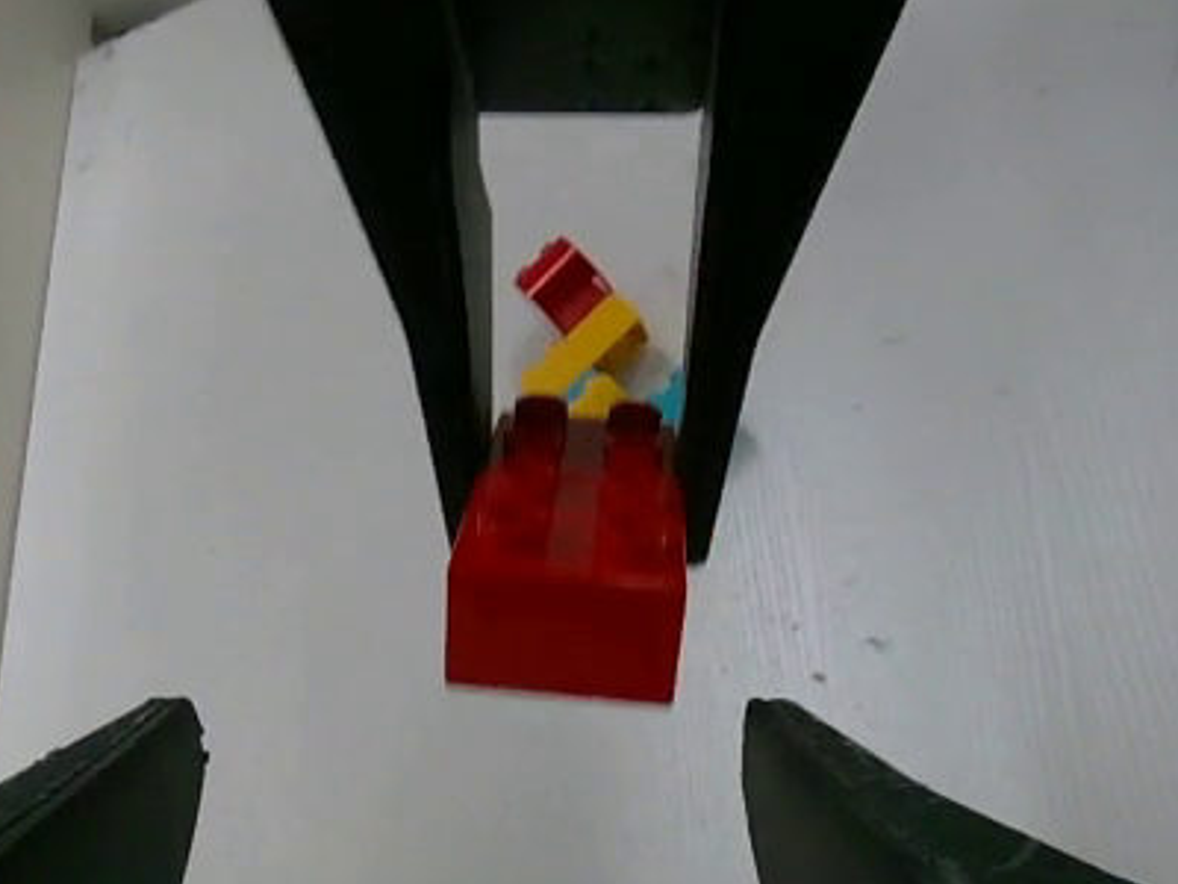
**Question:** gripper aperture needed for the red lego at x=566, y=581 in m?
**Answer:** About 0.031 meters, judging by the image.

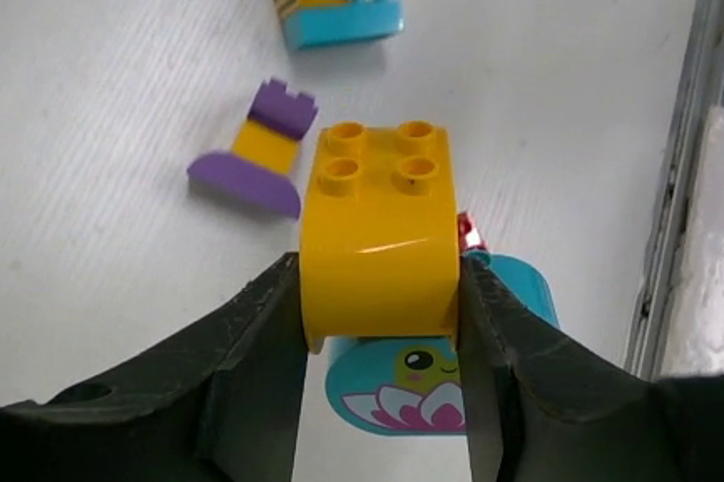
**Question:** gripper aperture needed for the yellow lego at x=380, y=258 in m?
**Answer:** About 0.031 meters, judging by the image.

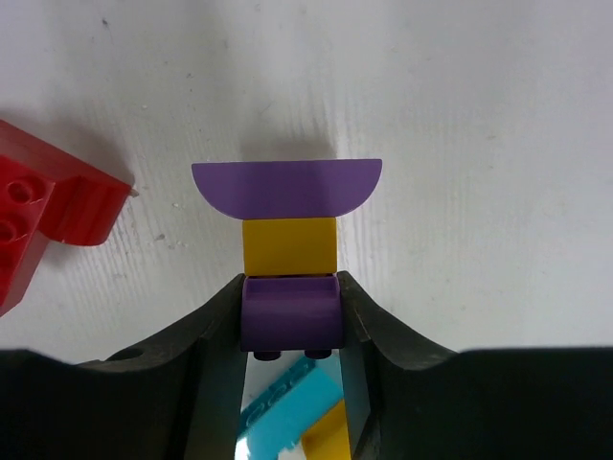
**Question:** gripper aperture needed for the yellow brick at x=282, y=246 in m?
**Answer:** About 0.019 meters, judging by the image.

